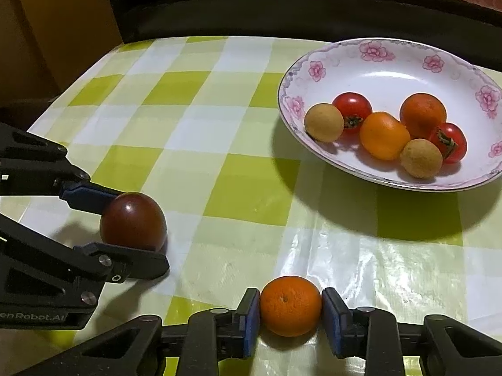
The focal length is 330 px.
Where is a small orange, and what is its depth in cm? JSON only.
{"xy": [289, 303], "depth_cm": 13.3}
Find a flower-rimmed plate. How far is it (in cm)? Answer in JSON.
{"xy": [382, 69], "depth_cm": 26.5}
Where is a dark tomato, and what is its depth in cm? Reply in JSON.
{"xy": [353, 105], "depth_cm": 20.9}
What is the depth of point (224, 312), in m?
0.106
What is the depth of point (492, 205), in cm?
19.3
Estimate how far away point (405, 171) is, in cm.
20.5
